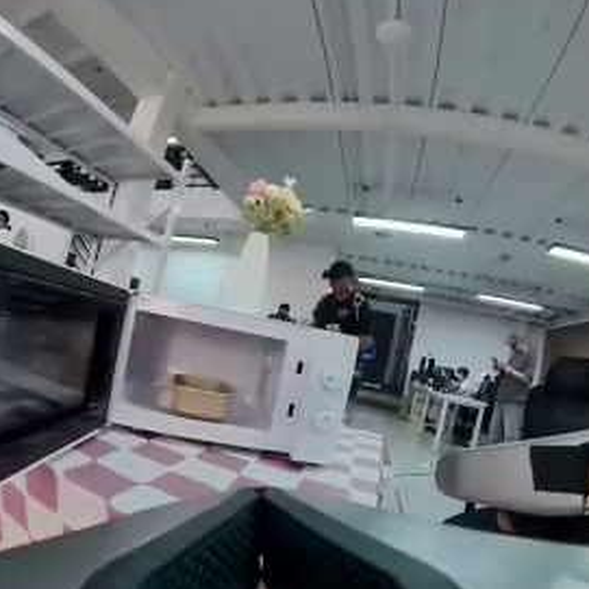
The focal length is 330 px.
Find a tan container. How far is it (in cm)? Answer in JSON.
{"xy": [201, 398], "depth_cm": 56.7}
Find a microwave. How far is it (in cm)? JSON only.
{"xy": [18, 353], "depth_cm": 29.4}
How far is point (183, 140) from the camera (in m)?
2.78
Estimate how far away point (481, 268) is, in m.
4.24
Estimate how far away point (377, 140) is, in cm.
251.2
